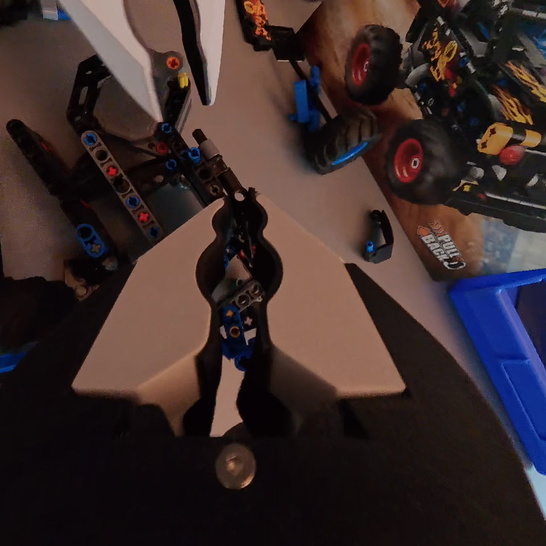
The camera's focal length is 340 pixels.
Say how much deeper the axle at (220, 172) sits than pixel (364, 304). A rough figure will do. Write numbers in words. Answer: Two inches
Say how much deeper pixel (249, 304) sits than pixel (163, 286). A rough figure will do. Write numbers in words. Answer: Three inches
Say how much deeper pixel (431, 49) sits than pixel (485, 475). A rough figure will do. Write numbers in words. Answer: Seven inches
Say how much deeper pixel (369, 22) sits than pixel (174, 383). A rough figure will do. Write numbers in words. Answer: Seven inches
